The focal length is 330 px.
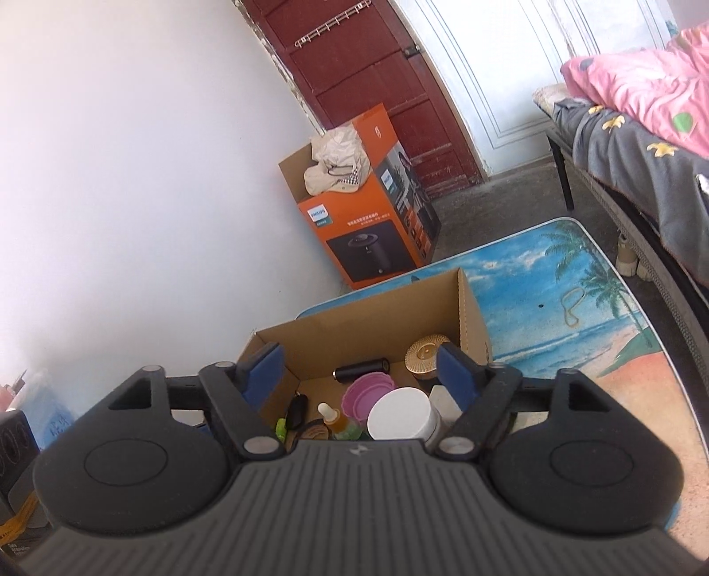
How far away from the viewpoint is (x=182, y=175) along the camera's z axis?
3.615ft

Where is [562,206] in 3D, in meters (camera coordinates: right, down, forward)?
(0.961, -0.303, 1.326)

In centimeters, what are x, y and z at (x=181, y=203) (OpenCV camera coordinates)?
(-64.7, -24.6, 107.4)

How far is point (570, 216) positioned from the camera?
123.8 centimetres

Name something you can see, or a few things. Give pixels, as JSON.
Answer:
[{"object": "rubber band", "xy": [571, 306]}]

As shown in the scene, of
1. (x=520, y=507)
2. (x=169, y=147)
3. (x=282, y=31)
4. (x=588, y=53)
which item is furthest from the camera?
(x=282, y=31)

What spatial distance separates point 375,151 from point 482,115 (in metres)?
0.88

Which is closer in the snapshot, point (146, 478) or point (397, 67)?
point (146, 478)

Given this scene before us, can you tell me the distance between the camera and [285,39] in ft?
5.70

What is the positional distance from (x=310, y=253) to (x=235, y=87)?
98.1 cm

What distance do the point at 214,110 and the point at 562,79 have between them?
1.91m

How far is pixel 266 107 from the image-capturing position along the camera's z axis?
5.458 feet

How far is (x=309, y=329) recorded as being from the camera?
44.5 centimetres

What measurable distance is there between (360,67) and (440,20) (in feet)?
1.90

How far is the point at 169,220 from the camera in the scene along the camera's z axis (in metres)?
1.02

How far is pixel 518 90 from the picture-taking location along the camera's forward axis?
1.57 meters

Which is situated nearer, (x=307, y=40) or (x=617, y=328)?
(x=617, y=328)

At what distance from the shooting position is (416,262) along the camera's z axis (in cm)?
149.7
